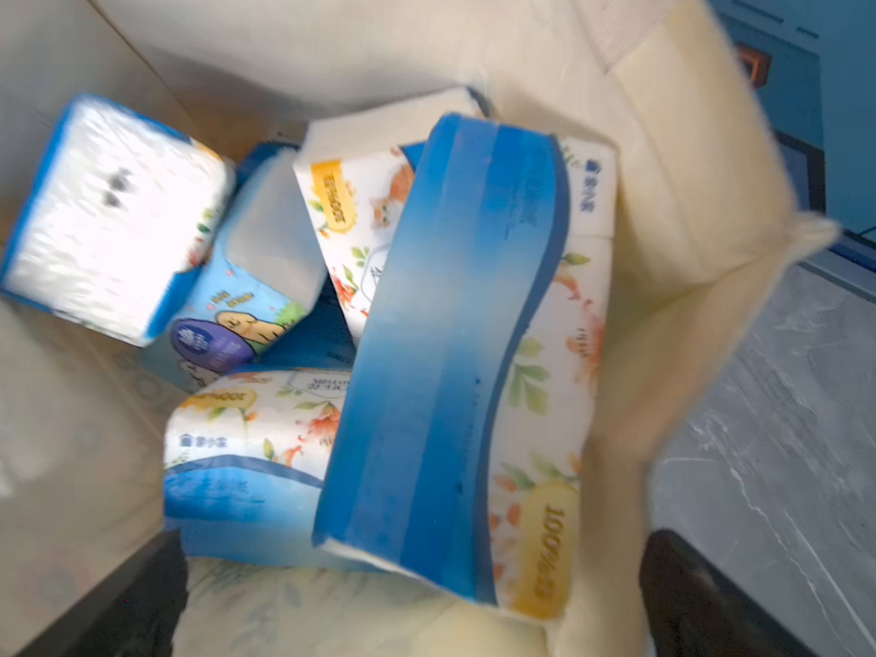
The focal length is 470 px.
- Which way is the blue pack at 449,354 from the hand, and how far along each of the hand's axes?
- 0.8 centimetres to the right, then 1.6 centimetres up, then 4.6 centimetres forward
